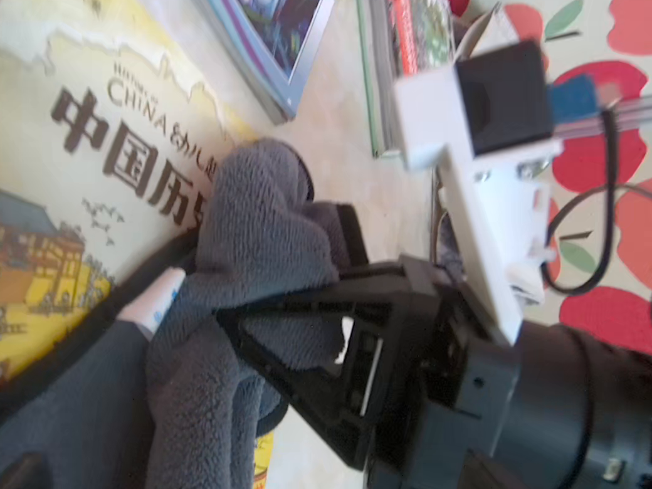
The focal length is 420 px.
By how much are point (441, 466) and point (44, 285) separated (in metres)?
0.134

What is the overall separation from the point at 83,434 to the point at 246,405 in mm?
60

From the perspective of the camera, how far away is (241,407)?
6.46 inches

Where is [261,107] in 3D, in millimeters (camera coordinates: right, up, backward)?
(-40, 77, -245)

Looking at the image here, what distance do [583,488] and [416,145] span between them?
10.6 centimetres

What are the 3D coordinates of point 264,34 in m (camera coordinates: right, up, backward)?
(-0.037, 0.114, -0.238)

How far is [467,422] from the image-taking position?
0.420 ft

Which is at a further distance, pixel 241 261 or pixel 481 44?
pixel 481 44

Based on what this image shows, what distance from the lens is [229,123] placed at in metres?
0.217

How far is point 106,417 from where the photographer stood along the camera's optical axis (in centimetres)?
14.3

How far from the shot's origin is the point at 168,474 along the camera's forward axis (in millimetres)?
128

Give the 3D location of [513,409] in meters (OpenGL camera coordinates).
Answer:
(0.054, -0.046, -0.139)

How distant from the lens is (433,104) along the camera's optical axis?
12.2 centimetres

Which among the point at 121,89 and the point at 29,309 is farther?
the point at 121,89

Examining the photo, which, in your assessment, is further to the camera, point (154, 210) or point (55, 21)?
point (154, 210)

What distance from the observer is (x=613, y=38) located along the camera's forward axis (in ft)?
2.250

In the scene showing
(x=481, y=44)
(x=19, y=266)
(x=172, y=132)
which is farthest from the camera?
(x=481, y=44)

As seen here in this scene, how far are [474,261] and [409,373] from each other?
0.128ft

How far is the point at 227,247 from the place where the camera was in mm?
163

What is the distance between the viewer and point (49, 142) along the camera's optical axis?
0.427ft

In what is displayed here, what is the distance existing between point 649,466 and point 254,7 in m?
0.244

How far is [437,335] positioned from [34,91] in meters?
0.155

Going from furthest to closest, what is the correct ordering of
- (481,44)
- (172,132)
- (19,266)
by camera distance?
(481,44)
(172,132)
(19,266)
